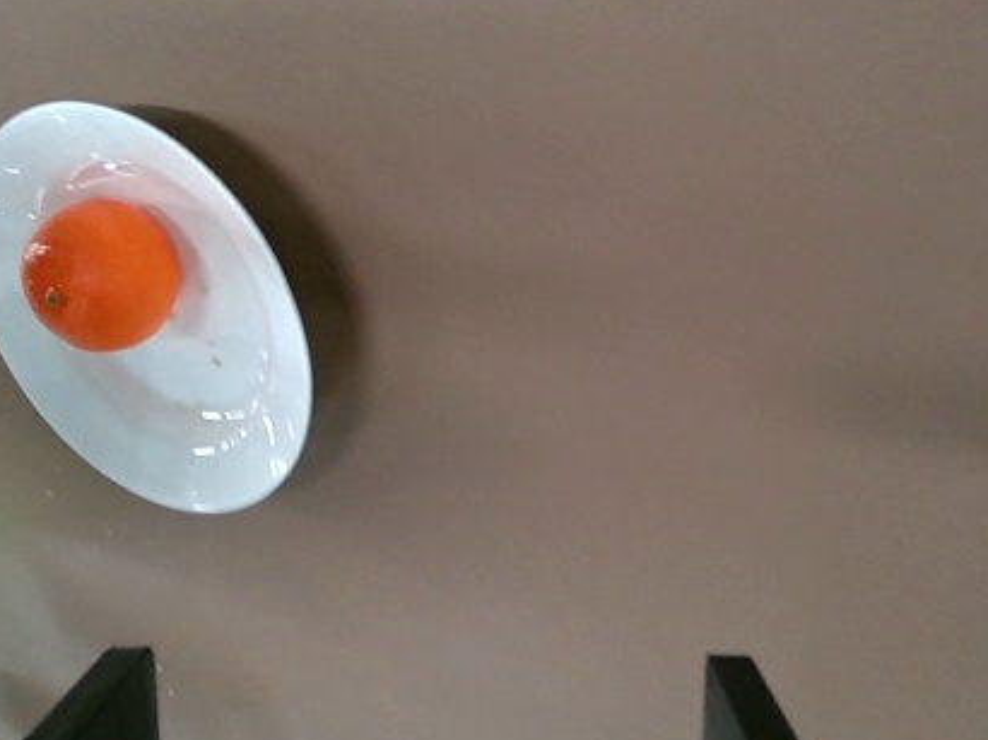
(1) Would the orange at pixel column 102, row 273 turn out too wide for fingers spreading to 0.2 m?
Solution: no
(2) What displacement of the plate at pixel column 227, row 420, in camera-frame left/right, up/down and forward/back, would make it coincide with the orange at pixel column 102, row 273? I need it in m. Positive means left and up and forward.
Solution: (+0.038, +0.076, -0.073)
